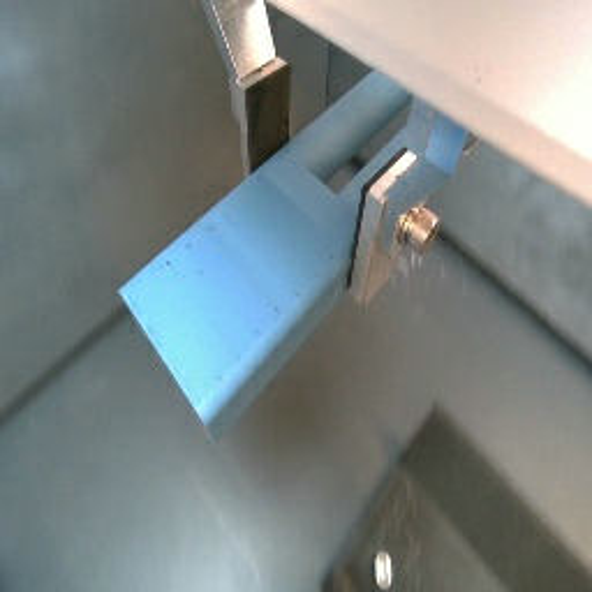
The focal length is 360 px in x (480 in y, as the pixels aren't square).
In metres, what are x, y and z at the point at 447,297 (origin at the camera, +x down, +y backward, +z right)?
(-0.001, -0.300, 0.132)

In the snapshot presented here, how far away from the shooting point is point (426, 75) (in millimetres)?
65

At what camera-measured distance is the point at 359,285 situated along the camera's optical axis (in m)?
0.131

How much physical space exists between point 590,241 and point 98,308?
1.221 ft

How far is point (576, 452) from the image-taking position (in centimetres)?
24.9

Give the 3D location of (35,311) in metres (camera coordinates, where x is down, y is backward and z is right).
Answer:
(0.007, -0.256, -0.181)

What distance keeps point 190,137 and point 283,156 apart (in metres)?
0.178

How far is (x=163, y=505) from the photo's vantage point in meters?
0.236

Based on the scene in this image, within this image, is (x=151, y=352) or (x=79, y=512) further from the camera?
(x=151, y=352)

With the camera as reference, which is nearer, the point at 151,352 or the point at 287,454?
the point at 287,454

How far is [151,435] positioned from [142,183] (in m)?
0.145

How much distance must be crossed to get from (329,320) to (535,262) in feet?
0.542

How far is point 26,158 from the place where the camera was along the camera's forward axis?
0.807 ft

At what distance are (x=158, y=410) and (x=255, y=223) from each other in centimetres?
17.1

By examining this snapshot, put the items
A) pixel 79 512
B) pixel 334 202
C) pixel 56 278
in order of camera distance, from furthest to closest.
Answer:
pixel 56 278 > pixel 79 512 > pixel 334 202

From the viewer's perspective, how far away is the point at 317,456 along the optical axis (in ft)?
0.815

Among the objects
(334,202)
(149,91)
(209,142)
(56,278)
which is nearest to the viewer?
(334,202)

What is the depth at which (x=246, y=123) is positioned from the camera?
145mm

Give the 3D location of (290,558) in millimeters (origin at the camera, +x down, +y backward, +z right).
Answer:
(121, -224, 1)

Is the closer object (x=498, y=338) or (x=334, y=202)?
(x=334, y=202)

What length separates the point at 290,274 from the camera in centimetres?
12.7

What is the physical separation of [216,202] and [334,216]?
0.202 metres

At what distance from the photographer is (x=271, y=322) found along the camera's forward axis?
11.9 centimetres
